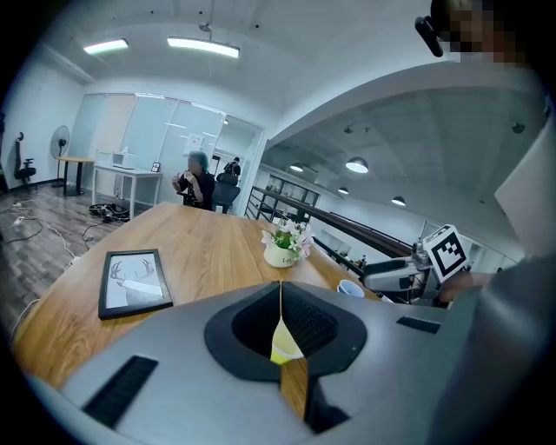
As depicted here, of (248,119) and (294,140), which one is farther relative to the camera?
(294,140)

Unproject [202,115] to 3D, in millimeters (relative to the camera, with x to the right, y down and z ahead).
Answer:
(-1611, -2280, 2142)

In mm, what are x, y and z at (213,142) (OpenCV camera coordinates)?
(-1409, -1725, 2453)

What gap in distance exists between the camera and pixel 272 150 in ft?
17.165

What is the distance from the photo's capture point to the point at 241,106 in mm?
2349

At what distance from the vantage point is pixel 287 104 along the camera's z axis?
8.168 feet

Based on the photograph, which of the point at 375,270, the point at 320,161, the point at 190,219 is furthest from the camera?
the point at 320,161

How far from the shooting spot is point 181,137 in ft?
6.978

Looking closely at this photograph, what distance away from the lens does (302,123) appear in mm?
1761

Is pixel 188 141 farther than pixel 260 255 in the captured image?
Yes

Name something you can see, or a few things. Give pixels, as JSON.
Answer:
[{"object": "yellow-green cup", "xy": [281, 346]}]

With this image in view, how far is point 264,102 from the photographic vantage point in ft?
8.084

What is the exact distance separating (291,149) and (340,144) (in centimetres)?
230.5

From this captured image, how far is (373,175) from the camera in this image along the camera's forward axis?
4161mm

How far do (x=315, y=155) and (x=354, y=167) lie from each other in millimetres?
2652

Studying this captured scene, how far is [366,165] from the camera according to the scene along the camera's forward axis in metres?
2.439

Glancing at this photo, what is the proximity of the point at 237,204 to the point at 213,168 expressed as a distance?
2.741 meters

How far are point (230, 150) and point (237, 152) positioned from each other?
20.7 centimetres
